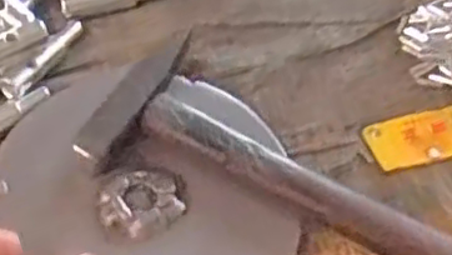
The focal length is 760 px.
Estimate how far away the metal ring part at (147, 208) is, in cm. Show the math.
Edges: (96, 205), (186, 205)
Actual size ~ 3.7 cm
Size in the image = 186 - 96 = 90 px
Distance from the camera = focal length * actual size / size in the image = 760 * 3.7 / 90 = 31.2 cm
